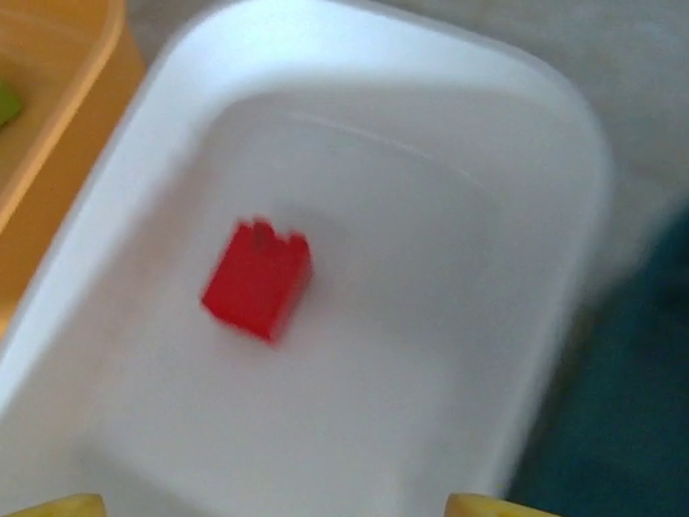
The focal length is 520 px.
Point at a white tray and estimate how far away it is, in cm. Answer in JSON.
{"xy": [274, 483], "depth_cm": 21.9}
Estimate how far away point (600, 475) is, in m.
0.203
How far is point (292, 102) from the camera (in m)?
0.240
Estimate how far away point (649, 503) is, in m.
0.199
